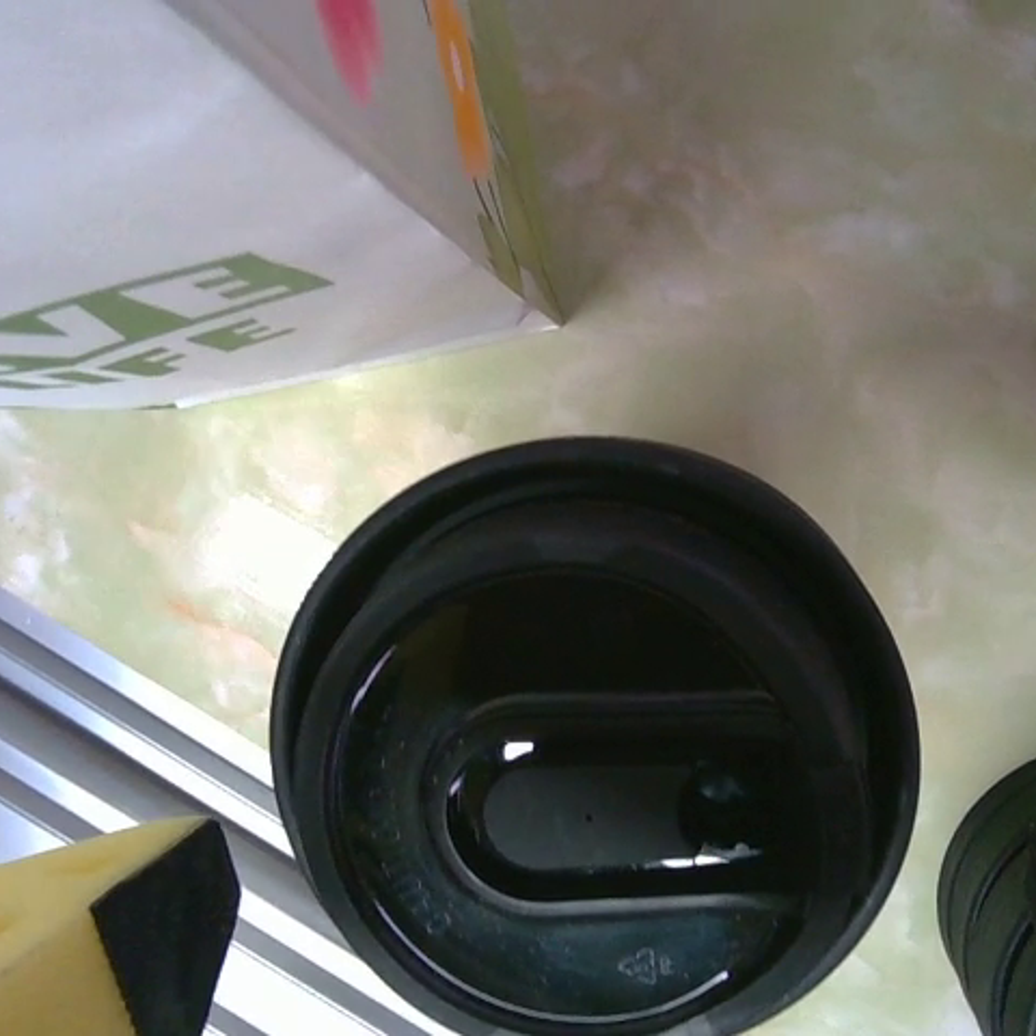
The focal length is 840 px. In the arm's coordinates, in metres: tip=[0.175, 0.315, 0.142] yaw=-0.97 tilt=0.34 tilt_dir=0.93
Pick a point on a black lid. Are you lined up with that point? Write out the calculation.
Black lid: pixel (596, 717)
Spot straight below the gripper: (636, 821)
Offset right in the picture ≈ -0.005 m
Offset up in the picture ≈ 0.013 m
Picture right, in the arm's axes = (cos(yaw), sin(yaw)) = (cos(-0.97), sin(-0.97)) = (0.565, -0.825)
Picture up, in the arm's axes = (-sin(yaw), cos(yaw)) = (0.825, 0.565)
Move = offset right * picture right + offset up * picture up = -0.005 * (0.565, -0.825) + 0.013 * (0.825, 0.565) = (0.008, 0.011) m
Target = tip + move = (0.175, 0.315) + (0.008, 0.011) = (0.183, 0.326) m
Distance to move = sqrt(0.008^2 + 0.011^2) = 0.014 m
Lined up (within 0.02 m)? 0.014 < 0.02, so yes
